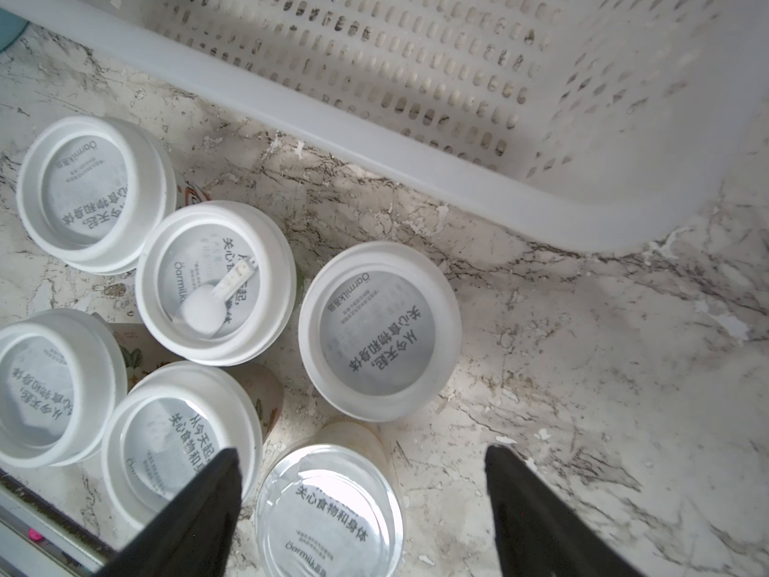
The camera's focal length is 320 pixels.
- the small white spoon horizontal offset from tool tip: left: 6.9 cm
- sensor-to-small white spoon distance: 14.5 cm
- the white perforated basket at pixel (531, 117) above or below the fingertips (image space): above
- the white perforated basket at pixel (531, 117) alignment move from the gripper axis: right: 10.4 cm, then up: 8.6 cm
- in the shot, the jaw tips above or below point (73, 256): below
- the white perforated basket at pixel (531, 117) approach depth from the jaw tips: 15.5 cm
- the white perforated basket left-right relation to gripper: right
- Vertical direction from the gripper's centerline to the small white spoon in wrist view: up
